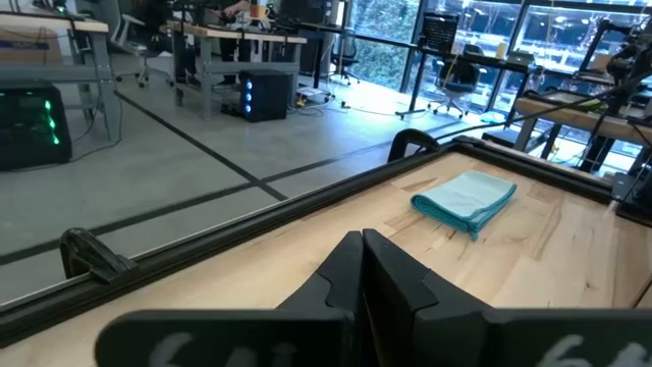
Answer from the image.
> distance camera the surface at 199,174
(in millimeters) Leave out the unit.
2237
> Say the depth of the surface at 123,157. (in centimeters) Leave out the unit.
230.4
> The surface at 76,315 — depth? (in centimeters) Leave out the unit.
25.0
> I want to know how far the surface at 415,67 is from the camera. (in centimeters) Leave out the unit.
473.9
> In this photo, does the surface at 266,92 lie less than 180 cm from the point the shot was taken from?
no
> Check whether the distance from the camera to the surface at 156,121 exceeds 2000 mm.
yes
